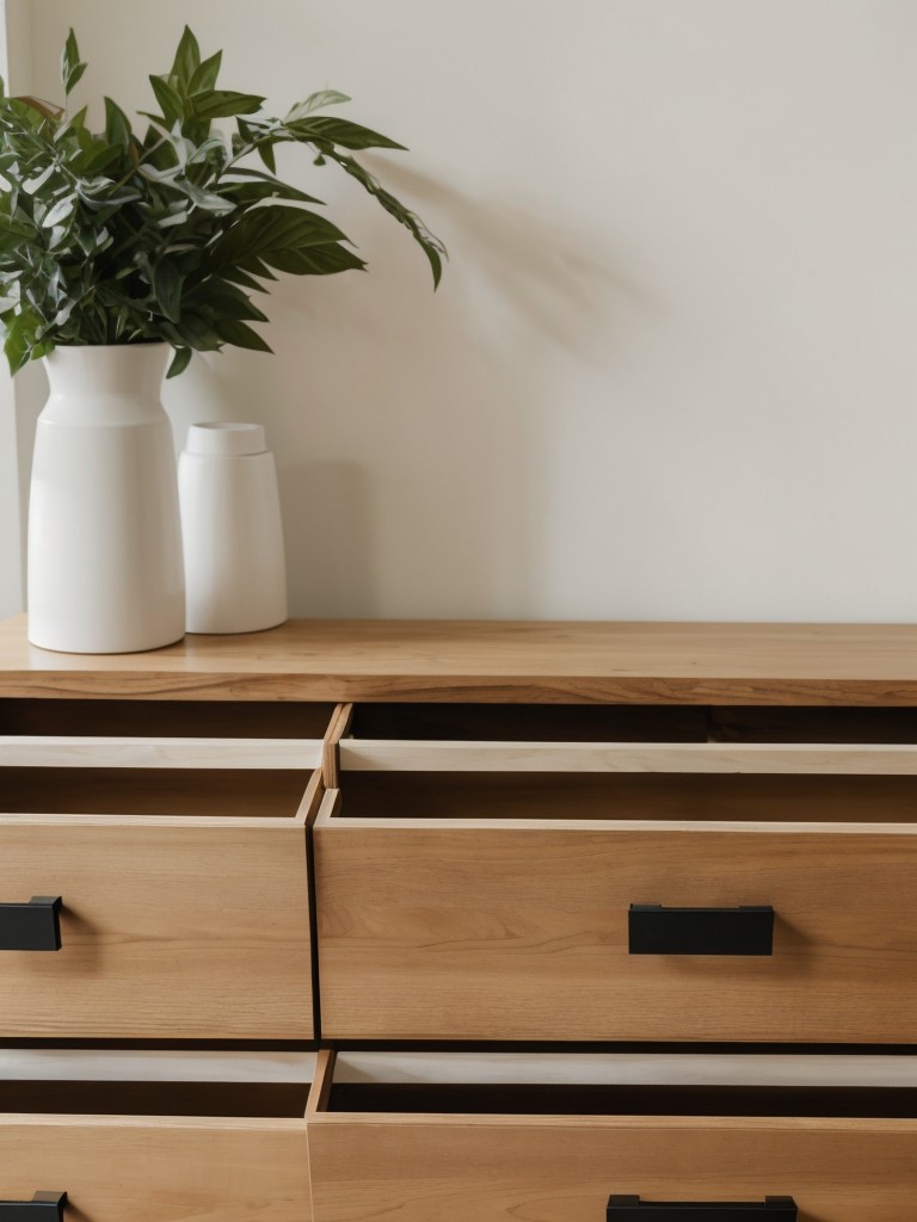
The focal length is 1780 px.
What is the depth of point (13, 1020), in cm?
154.2
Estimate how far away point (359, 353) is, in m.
1.904
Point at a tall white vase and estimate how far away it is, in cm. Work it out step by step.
Location: (104, 507)
Edges: (104, 652), (106, 346)
Apparent span = sqrt((106 - 104)^2 + (652 - 346)^2) = 306 px
True span: about 28.8 cm
Depth = focal length * true span / apparent span = 1780 * 28.8 / 306 = 167.5 cm
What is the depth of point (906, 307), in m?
1.863
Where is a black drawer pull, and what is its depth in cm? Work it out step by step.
Location: (701, 930)
Edges: (628, 930), (773, 930)
Apparent span = 773 - 628 = 145 px
True span: about 12.1 cm
Depth = focal length * true span / apparent span = 1780 * 12.1 / 145 = 148.5 cm
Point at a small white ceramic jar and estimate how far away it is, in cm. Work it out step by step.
Location: (231, 529)
Edges: (222, 424), (238, 629)
Apparent span = sqrt((238 - 222)^2 + (629 - 424)^2) = 206 px
True span: about 20.6 cm
Depth = focal length * true span / apparent span = 1780 * 20.6 / 206 = 178.0 cm
